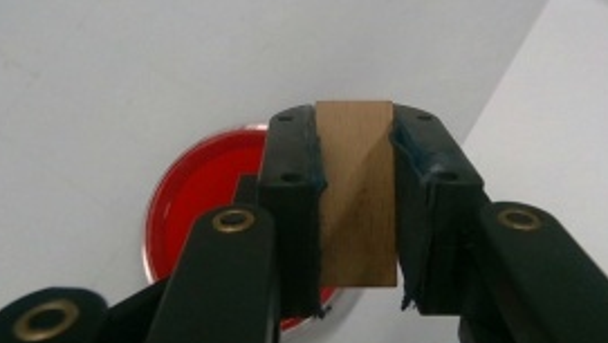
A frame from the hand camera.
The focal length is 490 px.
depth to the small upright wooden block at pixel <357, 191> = 101 millimetres
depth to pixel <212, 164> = 185 millimetres
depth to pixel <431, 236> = 84 millimetres
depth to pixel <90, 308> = 63 millimetres
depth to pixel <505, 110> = 190 millimetres
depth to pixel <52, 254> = 195 millimetres
